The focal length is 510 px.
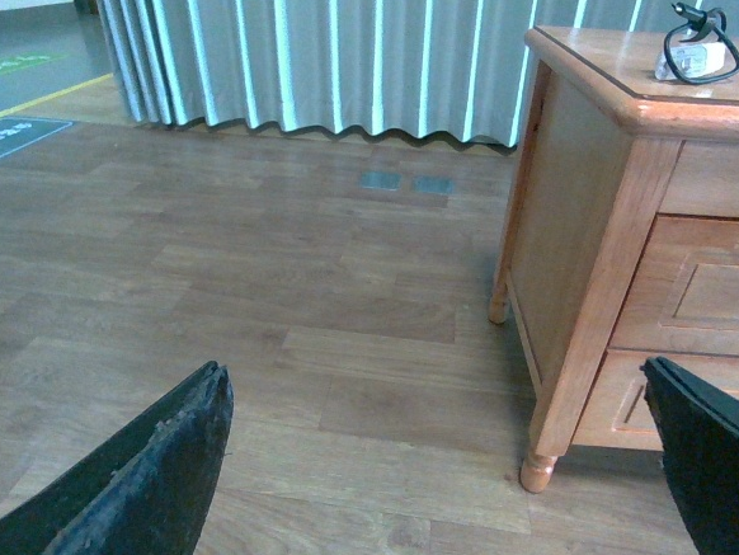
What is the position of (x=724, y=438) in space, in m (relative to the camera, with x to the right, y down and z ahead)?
(0.055, 0.025, 0.077)

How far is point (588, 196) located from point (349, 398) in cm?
50.1

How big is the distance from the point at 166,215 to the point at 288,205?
339mm

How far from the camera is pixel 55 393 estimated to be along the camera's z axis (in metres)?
0.84

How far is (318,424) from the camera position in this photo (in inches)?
30.87

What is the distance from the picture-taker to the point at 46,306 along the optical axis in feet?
3.42

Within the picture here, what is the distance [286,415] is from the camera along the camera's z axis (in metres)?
0.80

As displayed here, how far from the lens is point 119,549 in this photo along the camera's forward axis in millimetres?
65

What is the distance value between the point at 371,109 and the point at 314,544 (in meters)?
1.66

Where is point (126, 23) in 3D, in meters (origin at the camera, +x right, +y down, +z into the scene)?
(-0.897, -0.938, 1.881)

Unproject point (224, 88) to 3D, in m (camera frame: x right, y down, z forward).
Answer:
(-0.573, -0.748, 2.012)

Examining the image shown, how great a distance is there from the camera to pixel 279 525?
64.1 cm

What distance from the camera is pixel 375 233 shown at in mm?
1342

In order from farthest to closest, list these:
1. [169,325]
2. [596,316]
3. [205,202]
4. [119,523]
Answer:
[205,202], [169,325], [596,316], [119,523]

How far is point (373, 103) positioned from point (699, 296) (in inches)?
64.81

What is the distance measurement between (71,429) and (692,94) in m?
0.88

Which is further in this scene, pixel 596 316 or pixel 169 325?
pixel 169 325

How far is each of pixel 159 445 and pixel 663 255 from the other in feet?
1.59

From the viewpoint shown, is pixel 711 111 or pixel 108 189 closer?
pixel 711 111

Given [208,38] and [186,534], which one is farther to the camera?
[208,38]

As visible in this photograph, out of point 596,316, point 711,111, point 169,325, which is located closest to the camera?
point 711,111

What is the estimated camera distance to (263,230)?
1351mm

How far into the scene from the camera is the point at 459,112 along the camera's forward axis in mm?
1955
